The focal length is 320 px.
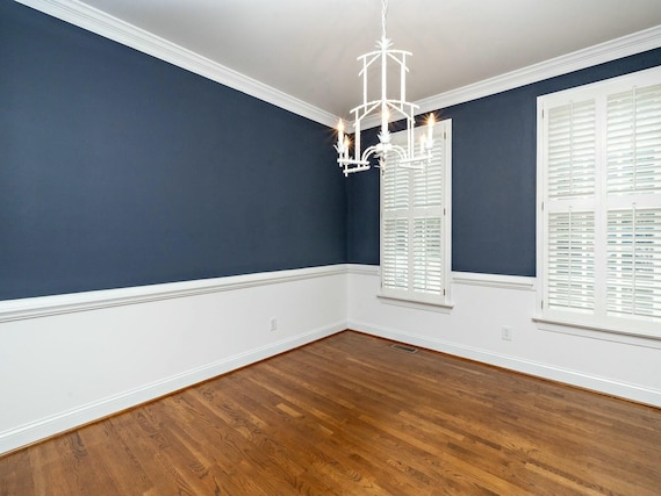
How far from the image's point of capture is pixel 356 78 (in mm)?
3059

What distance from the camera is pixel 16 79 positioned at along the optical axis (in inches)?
73.4

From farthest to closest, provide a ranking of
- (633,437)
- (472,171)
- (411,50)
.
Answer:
(472,171) → (411,50) → (633,437)

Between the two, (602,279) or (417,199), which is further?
(417,199)

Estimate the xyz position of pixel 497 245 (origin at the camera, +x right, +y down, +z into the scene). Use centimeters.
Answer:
(163, -2, 319)

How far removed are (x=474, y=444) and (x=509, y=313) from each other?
1.53 m

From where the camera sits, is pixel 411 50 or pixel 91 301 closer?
pixel 91 301

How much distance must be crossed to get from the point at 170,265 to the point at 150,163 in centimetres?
81

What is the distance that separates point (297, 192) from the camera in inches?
144

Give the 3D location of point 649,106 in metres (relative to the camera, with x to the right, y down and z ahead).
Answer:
(2.38, -1.06, 2.47)

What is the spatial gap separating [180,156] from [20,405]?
6.47 feet

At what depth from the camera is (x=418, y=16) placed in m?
2.20

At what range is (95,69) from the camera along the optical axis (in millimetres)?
2165

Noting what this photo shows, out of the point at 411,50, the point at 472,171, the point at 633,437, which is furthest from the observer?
the point at 472,171

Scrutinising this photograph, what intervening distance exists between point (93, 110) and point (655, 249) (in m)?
4.15

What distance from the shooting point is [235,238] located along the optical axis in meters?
3.04

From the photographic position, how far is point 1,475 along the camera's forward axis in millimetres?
1662

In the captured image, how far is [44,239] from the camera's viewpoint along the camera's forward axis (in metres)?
1.97

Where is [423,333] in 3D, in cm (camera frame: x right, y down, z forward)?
(104, 97, 367)

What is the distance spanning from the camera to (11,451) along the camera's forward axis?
1.83 m

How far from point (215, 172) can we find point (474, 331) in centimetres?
298

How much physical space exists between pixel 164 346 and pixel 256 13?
2536 mm
